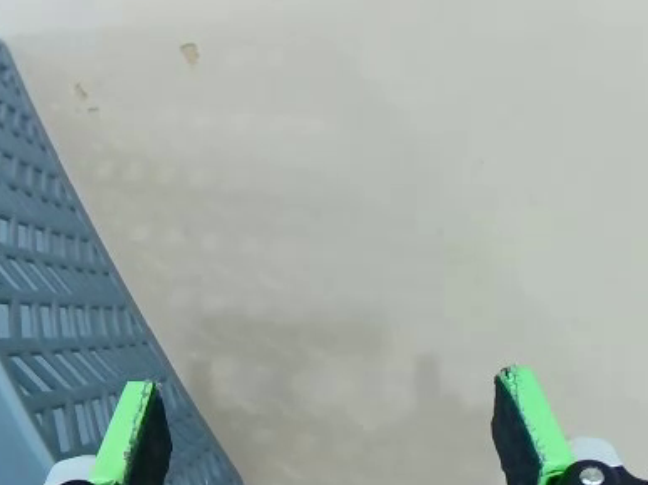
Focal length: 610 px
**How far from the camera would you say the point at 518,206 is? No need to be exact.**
10 in

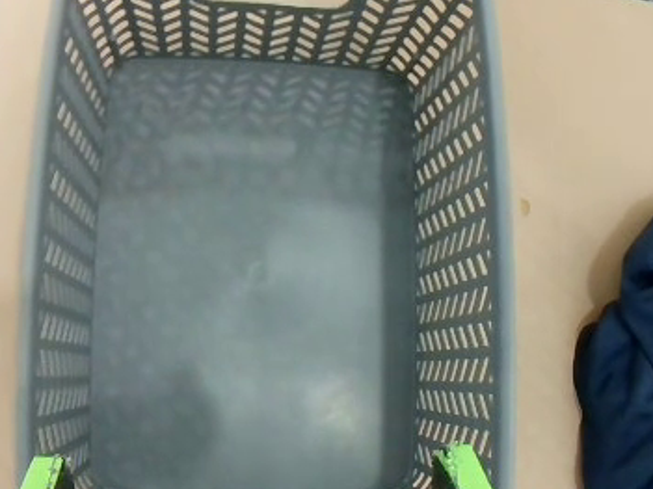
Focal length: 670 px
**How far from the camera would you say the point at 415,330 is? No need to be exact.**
17 in

